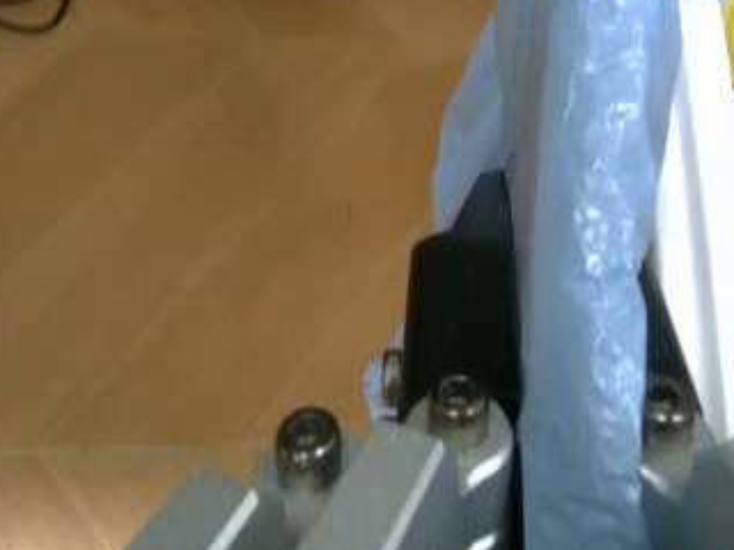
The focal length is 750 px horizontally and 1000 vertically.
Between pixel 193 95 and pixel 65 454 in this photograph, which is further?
pixel 193 95

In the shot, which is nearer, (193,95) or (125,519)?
(125,519)

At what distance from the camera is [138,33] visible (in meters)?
0.929

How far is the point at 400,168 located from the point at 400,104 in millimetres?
69

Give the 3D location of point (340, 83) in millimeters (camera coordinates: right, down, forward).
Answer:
(-31, -182, 944)

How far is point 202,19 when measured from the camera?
37.26 inches

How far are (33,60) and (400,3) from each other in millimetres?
446

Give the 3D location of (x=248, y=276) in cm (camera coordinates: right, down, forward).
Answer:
(-13.0, 0.0, 86.1)

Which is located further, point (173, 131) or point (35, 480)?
point (173, 131)

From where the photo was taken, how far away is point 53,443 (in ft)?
2.581

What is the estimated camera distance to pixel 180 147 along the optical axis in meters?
0.892

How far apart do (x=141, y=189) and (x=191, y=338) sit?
14.5 centimetres

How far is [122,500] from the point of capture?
2.566 feet

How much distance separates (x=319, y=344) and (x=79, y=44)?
39.4cm

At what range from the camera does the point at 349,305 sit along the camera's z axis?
2.843 ft

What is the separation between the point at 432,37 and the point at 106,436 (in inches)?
20.93

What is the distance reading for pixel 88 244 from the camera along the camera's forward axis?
847mm

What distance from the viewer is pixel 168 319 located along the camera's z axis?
0.836 metres

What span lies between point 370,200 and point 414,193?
0.176 feet

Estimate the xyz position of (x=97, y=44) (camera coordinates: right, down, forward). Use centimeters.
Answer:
(-31.7, -20.7, 91.7)

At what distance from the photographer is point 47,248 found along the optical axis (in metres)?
0.839
